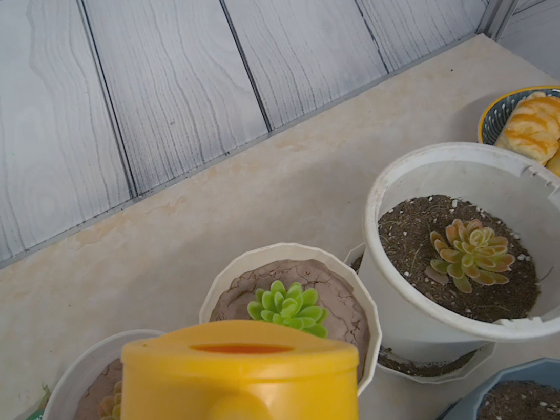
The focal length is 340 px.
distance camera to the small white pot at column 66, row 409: 230 millimetres.
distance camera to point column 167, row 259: 423 millimetres.
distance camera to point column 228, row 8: 426 millimetres.
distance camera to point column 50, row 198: 416 millimetres.
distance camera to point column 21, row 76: 339 millimetres.
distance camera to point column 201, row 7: 409 millimetres.
